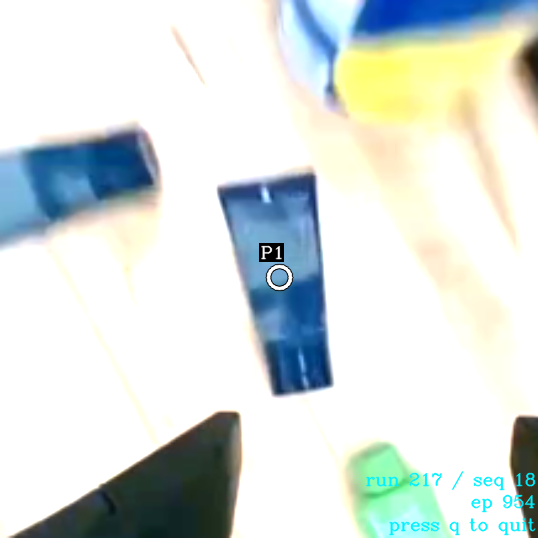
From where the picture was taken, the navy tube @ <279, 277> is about 27 centimetres away.
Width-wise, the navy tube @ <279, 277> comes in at 3 centimetres.
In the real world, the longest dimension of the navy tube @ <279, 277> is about 10 centimetres.
